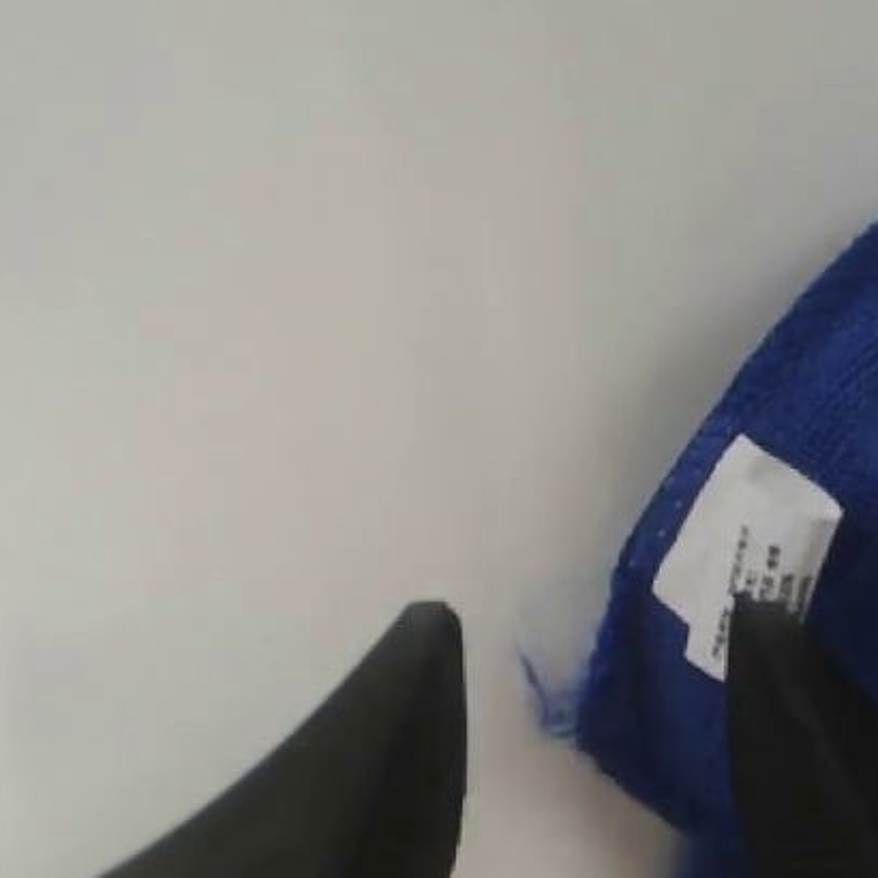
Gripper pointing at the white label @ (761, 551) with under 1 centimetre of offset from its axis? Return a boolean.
false
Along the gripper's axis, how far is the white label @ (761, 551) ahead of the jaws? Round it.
3 centimetres or so.
